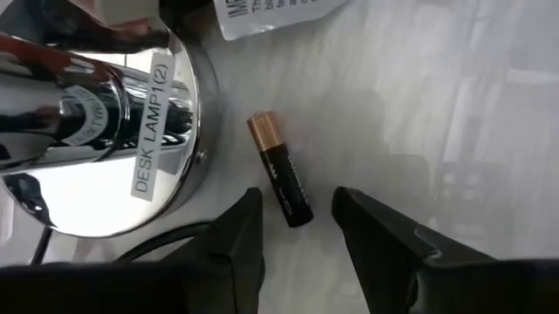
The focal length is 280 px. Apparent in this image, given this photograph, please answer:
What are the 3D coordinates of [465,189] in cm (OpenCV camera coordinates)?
(6.5, 1.1, 9.8)

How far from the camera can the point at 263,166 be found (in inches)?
4.43

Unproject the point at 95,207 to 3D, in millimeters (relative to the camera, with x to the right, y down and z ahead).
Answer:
(-67, 18, 104)

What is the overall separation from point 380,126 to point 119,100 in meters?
0.090

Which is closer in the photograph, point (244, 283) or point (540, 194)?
point (244, 283)

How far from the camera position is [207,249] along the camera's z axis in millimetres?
62

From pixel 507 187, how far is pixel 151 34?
0.430 feet

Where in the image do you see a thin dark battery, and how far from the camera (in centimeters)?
(281, 181), 10.5 centimeters

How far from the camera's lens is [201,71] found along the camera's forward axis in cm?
10.2

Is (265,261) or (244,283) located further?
(265,261)

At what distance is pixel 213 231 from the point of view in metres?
0.071

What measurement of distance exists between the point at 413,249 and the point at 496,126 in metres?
0.062

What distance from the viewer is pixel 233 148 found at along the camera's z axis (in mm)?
113

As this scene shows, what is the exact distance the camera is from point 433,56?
0.317 ft

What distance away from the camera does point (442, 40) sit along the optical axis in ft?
0.313

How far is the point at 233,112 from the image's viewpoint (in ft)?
0.369

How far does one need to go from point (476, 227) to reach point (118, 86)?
131mm
